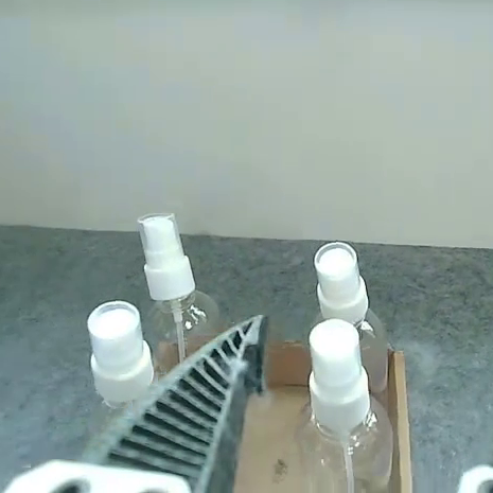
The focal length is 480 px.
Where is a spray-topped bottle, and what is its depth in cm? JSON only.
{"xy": [122, 366], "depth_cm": 18.0}
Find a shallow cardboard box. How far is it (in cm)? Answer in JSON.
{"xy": [267, 461], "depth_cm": 27.8}
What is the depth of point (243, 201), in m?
0.436
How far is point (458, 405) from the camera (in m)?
0.301
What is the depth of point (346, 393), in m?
0.172
